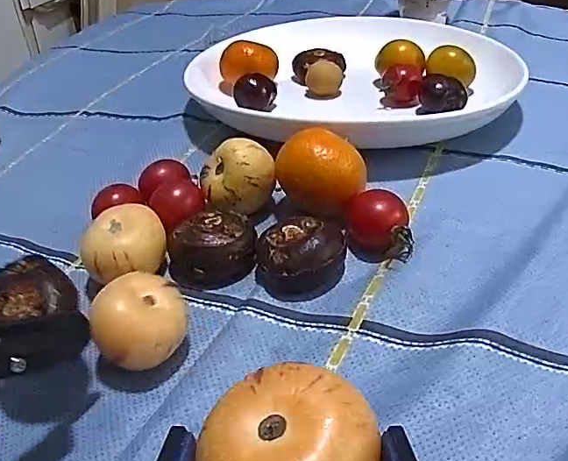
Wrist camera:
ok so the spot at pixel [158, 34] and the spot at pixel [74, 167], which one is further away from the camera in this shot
The spot at pixel [158, 34] is farther.

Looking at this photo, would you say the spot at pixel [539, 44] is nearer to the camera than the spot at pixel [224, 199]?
No

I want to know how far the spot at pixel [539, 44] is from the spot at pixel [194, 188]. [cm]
Best guess: 45.0 cm.

